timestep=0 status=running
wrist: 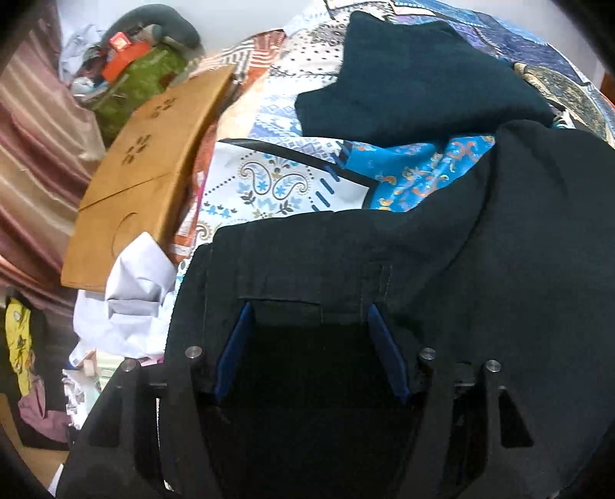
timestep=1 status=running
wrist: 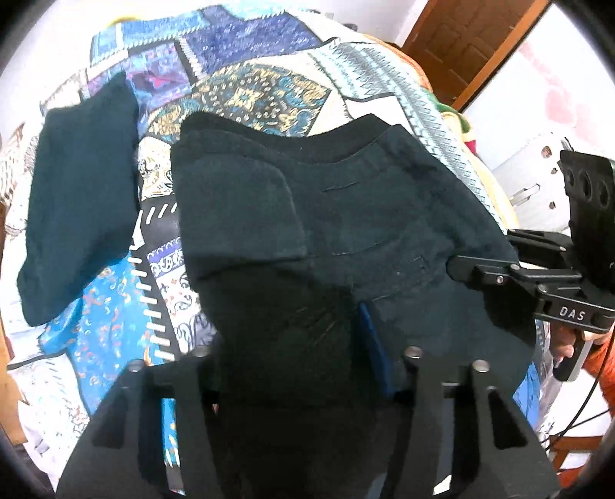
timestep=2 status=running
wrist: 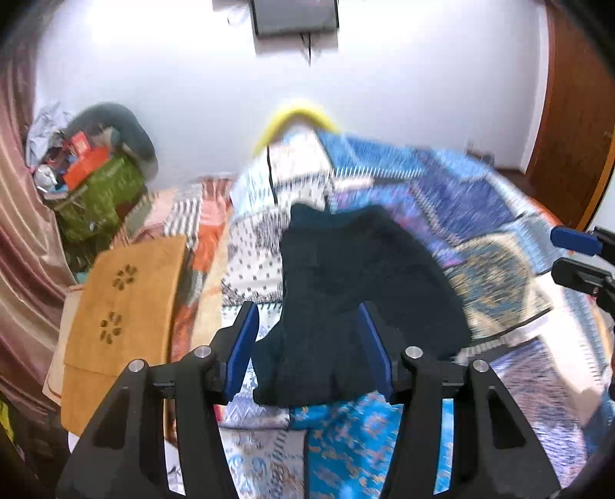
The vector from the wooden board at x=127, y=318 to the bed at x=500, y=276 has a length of 689 mm.
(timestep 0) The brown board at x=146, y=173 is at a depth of 283 mm.
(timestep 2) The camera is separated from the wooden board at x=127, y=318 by 362 mm.
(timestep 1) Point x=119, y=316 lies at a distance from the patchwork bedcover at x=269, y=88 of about 268 mm.
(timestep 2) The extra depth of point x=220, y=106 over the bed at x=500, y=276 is 754 mm.
